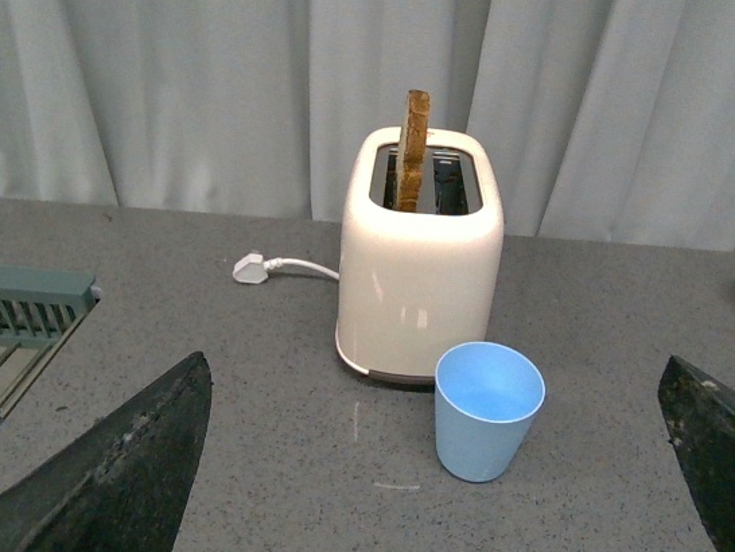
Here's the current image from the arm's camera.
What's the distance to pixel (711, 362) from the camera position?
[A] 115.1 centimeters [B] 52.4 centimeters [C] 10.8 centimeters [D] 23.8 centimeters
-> B
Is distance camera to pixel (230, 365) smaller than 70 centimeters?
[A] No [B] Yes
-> B
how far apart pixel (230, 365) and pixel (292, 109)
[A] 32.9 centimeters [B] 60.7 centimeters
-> A
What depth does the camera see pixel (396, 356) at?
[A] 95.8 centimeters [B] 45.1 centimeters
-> B
